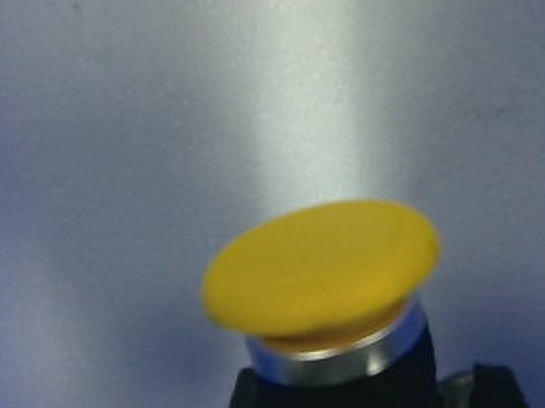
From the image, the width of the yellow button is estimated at 42 millimeters.
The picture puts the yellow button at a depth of 138 millimeters.
